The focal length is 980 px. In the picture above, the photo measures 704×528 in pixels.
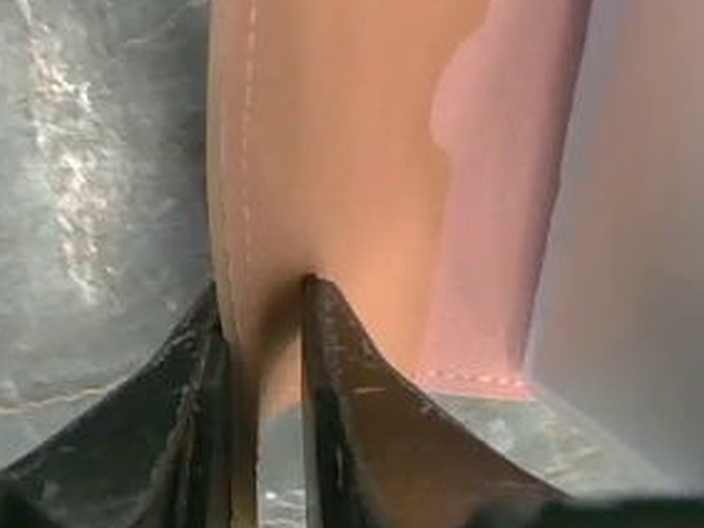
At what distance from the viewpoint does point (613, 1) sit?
0.478 feet

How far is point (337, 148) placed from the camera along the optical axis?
0.15 meters

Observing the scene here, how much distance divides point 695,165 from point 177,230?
79 mm

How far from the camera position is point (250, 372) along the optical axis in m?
0.14

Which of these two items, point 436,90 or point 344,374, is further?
point 436,90

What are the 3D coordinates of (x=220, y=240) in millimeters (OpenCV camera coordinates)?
(-19, -4, 142)

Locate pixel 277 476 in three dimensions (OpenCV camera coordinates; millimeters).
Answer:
(-13, 37, 175)

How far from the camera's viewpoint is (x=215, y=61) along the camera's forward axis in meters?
0.14

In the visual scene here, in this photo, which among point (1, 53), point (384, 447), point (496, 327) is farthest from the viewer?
point (496, 327)

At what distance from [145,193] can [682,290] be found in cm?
8.2

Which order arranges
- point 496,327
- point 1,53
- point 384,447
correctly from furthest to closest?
1. point 496,327
2. point 1,53
3. point 384,447

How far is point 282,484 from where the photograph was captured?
0.18 m

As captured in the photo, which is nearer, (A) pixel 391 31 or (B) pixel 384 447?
(B) pixel 384 447

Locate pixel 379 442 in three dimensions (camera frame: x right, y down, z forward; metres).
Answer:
(0.002, 0.016, 0.089)

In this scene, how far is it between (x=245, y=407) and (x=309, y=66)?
0.05 meters

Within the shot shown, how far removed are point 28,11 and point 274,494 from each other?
3.65 inches

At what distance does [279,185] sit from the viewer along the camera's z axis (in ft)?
0.48

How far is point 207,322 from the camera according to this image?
12.7 centimetres

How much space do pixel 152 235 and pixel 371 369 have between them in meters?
0.06

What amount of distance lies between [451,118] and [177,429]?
82 mm

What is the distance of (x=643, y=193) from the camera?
0.14 meters

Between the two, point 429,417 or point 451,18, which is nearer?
point 429,417

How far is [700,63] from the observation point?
5.27 inches
